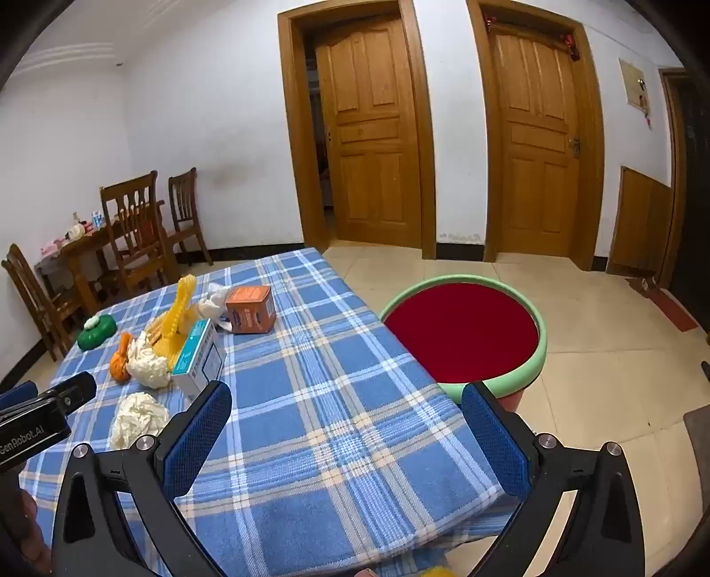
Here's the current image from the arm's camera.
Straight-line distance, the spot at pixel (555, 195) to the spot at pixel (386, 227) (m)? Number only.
1.45
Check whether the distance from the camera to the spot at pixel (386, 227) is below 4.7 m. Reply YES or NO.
YES
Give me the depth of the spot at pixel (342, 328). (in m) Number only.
0.31
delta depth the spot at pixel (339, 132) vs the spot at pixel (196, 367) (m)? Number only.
1.69
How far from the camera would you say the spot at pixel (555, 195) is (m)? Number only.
1.55
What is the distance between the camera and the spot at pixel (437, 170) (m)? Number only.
1.55
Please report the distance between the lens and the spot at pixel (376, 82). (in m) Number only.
1.54
